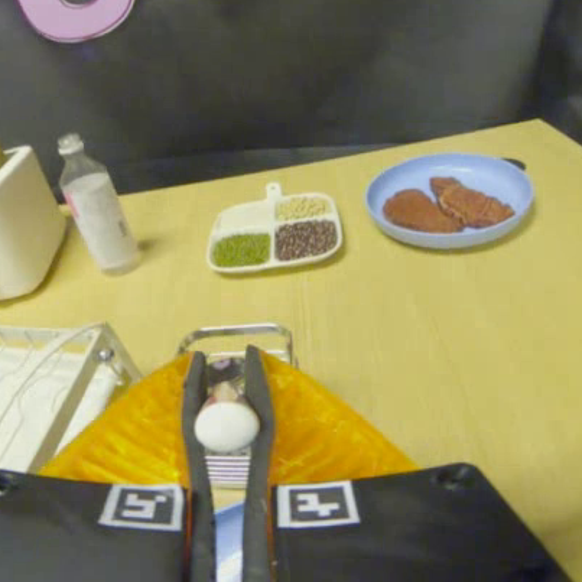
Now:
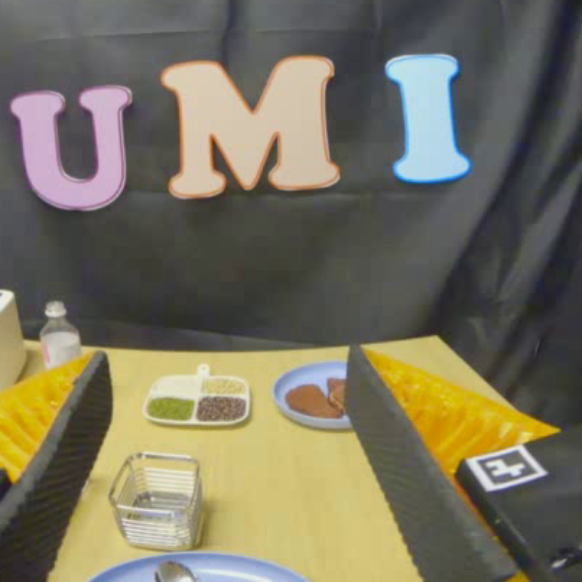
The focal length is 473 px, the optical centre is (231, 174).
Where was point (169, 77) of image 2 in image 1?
out of view
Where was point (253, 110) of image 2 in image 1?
out of view
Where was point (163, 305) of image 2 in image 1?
[214, 127]
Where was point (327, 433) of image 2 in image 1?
[448, 255]
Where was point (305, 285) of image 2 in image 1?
[375, 74]
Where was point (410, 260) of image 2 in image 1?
[492, 33]
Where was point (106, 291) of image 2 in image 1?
[143, 124]
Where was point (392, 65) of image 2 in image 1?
out of view
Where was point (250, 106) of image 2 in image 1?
out of view
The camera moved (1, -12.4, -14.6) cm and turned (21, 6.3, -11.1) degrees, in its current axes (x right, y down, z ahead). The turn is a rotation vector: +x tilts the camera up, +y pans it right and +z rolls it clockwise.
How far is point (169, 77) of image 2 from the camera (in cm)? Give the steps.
Same point in image 1: out of view, so can't triangulate
Estimated depth ≈ 99.2 cm
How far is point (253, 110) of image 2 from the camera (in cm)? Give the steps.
Same point in image 1: out of view, so can't triangulate
Estimated depth ≈ 96.8 cm
